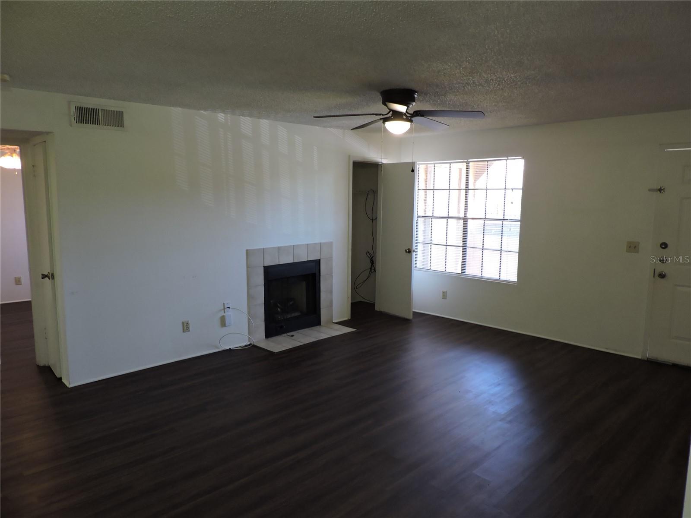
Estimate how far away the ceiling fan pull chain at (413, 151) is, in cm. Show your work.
Opposite edges: (413, 129), (412, 172)
Actual span ≈ 33.9 cm
Span in the image = √((413 - 412)² + (172 - 129)²) = 43 px
Focal length ≈ 480 px
Depth = focal length × actual span / span in the image = 480 × 33.9 / 43 = 378.4 cm
